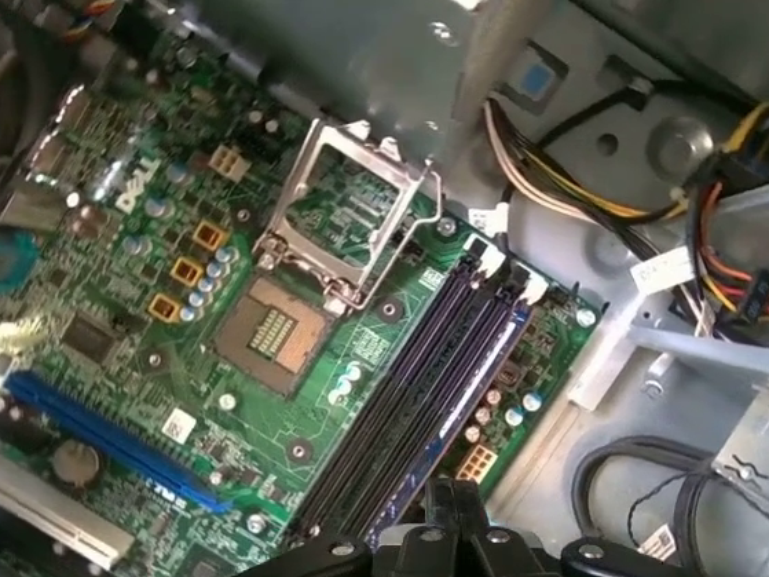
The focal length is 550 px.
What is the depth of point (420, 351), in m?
0.234
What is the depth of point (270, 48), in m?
0.198
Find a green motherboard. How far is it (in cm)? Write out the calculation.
Location: (216, 360)
Edges: (66, 493), (301, 116)
Size in the image = sqrt((301 - 66)^2 + (493 - 116)^2) = 444 px
Actual size ≈ 19.9 cm
Depth = focal length * actual size / size in the image = 550 * 19.9 / 444 = 24.7 cm
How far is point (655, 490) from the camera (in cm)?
25.6
